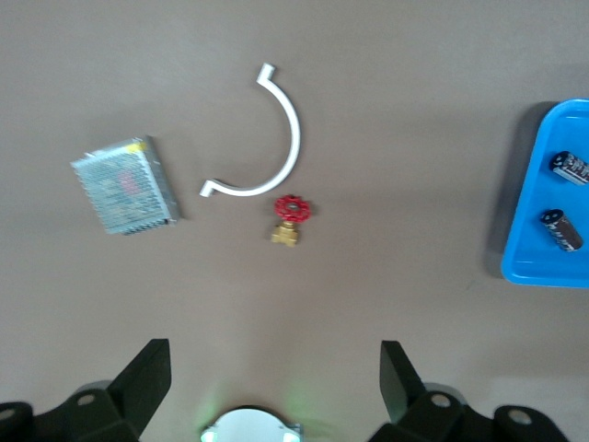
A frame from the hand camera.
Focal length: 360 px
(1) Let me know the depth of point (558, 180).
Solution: Point (558, 180) sits about 505 millimeters away.
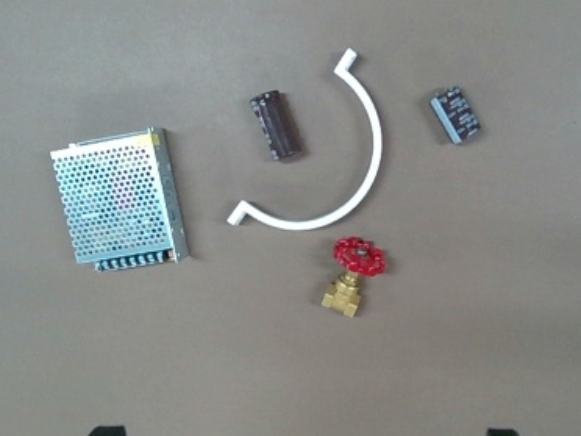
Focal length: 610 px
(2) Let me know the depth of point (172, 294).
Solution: Point (172, 294) sits about 628 millimeters away.
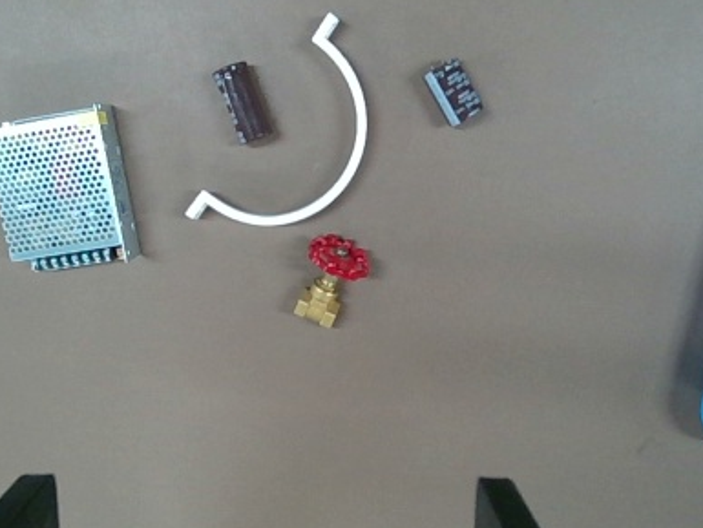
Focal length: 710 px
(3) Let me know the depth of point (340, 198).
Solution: Point (340, 198) sits about 590 millimeters away.
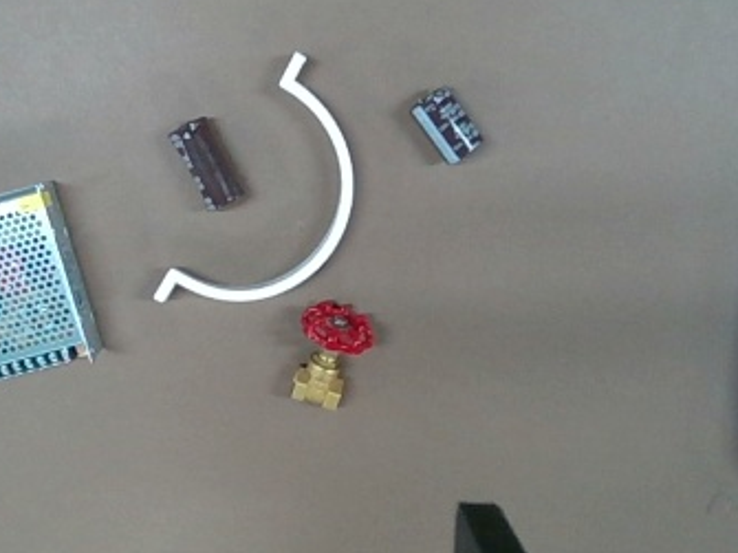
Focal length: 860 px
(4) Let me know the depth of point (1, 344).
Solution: Point (1, 344) sits about 571 millimeters away.
